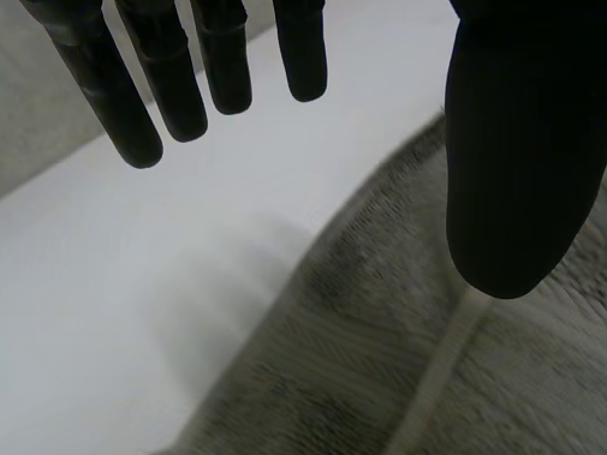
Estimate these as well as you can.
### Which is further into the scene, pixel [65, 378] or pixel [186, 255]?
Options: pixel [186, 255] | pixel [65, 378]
pixel [186, 255]

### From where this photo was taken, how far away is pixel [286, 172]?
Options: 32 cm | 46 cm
46 cm

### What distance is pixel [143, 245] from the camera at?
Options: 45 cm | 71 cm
45 cm

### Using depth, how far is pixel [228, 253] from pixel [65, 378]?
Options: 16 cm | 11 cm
16 cm

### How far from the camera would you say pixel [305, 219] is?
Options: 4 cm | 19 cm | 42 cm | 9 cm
42 cm

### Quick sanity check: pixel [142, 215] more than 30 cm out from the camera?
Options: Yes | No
Yes

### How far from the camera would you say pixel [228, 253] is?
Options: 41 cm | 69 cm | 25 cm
41 cm

